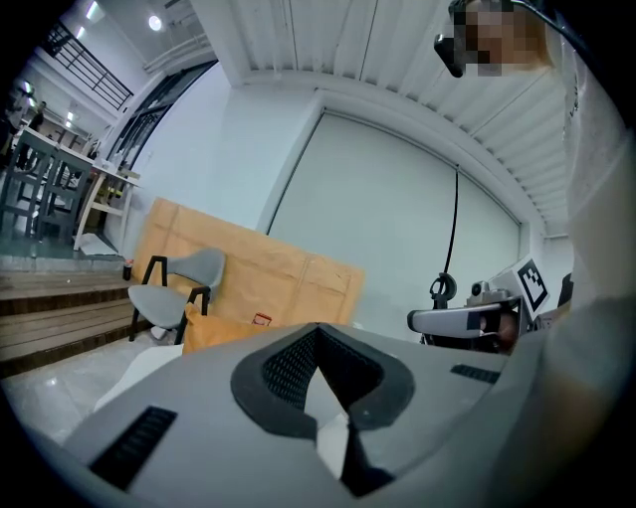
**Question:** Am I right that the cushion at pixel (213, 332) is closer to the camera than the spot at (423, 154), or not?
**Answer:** Yes

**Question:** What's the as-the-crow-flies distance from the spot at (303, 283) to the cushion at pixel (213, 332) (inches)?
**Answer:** 27.7 inches

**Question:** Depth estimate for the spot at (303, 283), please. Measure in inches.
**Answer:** 38.6 inches

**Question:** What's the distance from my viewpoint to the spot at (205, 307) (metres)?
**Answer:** 0.677 metres

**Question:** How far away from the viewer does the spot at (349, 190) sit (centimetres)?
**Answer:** 125.6 centimetres

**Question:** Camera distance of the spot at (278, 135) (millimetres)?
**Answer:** 1073 millimetres

